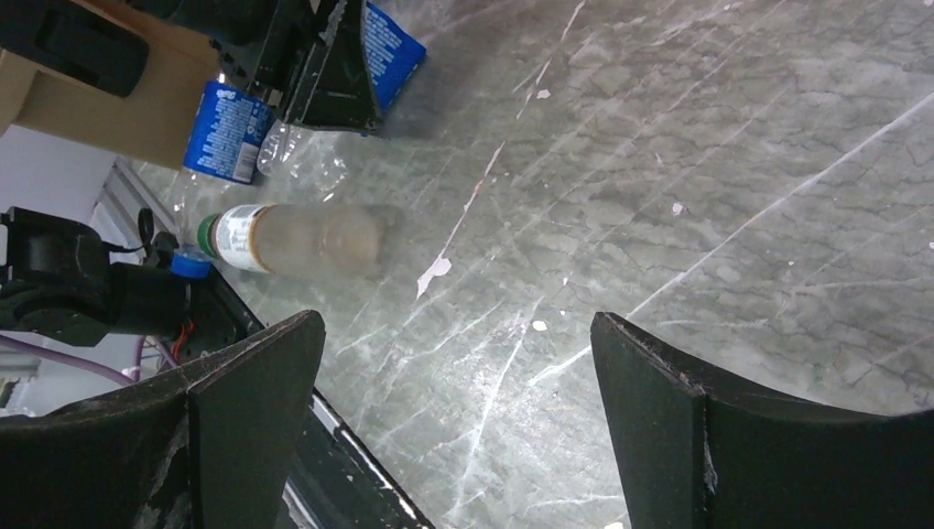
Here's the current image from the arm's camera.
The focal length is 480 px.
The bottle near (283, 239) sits 35cm from the camera.
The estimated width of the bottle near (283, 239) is 5cm.
